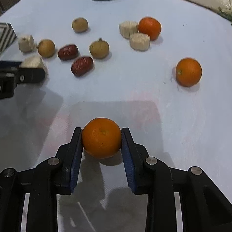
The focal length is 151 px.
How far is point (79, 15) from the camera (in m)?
0.260
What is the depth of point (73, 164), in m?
0.076
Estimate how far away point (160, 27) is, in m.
0.185
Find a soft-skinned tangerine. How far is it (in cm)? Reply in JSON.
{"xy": [101, 137], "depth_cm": 10.6}
